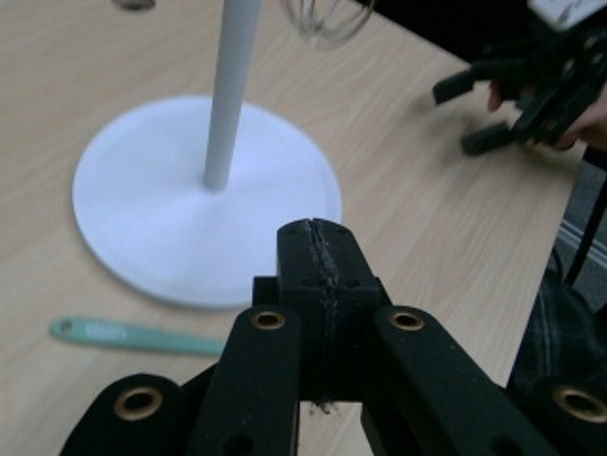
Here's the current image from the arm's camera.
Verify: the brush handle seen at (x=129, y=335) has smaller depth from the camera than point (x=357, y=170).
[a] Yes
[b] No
[a]
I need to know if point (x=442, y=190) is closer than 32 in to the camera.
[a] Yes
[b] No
[a]
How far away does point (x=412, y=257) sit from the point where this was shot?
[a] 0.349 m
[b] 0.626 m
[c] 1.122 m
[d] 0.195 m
[a]
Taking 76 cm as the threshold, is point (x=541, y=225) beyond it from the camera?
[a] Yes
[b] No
[b]
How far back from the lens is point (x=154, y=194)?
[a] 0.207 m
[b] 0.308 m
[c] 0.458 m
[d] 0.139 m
[b]
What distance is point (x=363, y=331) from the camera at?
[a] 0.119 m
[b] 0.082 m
[b]
